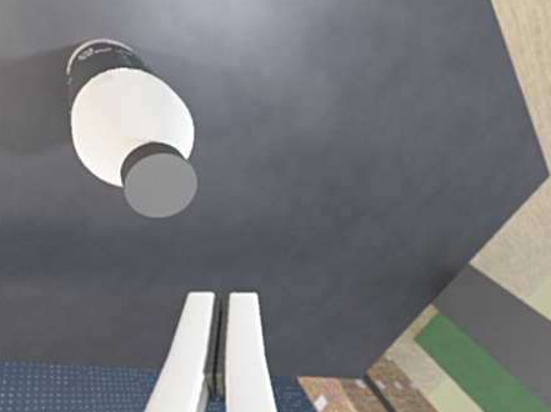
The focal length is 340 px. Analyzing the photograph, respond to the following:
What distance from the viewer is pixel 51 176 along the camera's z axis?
30.2 centimetres

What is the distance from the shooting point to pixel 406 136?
50.4 centimetres

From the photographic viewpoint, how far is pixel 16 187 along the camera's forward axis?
293 millimetres

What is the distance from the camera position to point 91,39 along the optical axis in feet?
0.878

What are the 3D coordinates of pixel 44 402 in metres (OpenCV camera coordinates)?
(-0.373, 0.317, 0.523)

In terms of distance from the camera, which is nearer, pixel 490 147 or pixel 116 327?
pixel 116 327

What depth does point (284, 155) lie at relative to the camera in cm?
41.6

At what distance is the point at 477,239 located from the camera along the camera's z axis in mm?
799

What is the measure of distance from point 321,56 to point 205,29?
131 millimetres

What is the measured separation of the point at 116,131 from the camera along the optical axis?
0.501 feet

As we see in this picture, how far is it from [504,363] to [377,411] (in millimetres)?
932

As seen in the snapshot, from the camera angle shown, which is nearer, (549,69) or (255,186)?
(255,186)

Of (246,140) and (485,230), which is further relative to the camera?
(485,230)

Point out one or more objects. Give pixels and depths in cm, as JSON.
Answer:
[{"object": "bottle", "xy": [128, 122], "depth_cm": 15.4}]

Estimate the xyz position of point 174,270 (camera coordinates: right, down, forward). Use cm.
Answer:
(-12.9, 8.2, 42.4)

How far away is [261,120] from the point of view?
37.7 centimetres

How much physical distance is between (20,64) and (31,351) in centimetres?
32.1

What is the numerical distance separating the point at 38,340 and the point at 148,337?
131 mm
